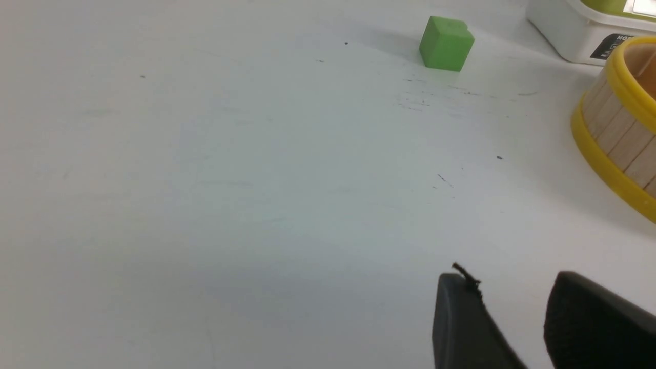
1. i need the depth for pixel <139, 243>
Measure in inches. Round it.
9 inches.
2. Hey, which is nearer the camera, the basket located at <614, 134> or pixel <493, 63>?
The basket located at <614, 134>.
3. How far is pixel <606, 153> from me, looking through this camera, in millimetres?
343 millimetres.
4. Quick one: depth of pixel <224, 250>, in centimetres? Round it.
22 centimetres.
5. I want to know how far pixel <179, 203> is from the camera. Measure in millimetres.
238 millimetres.
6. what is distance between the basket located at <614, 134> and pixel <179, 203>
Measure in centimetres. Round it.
30 centimetres.
